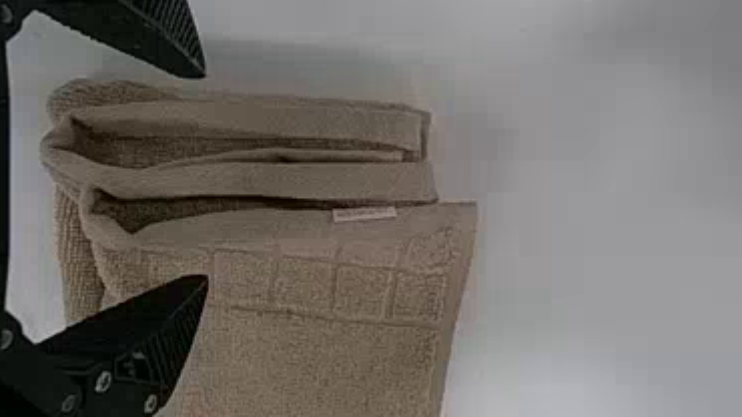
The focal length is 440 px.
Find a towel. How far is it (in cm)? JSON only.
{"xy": [343, 361], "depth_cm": 22.5}
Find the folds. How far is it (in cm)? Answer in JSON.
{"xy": [273, 177], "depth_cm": 19.4}
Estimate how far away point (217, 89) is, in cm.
22.5
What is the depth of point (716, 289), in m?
0.275
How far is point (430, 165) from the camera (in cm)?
21.3
